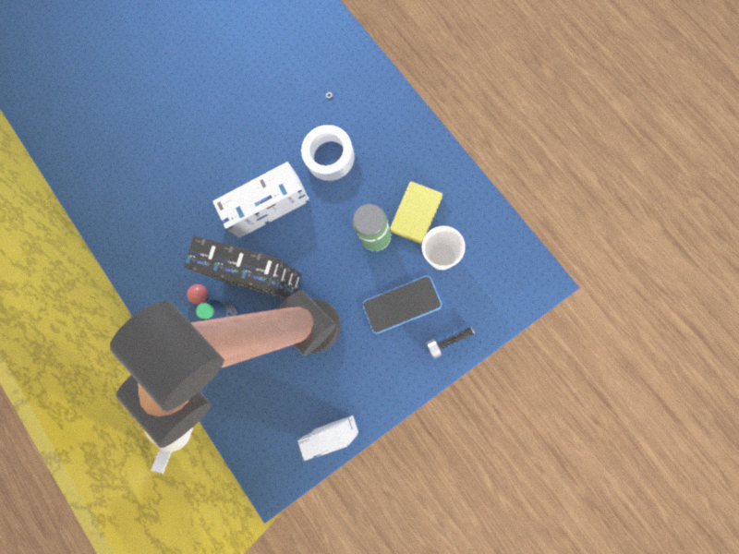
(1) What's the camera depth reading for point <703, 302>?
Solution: 186.6 cm.
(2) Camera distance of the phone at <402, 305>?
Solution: 113.7 cm.
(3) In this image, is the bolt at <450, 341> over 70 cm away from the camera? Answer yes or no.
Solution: Yes.
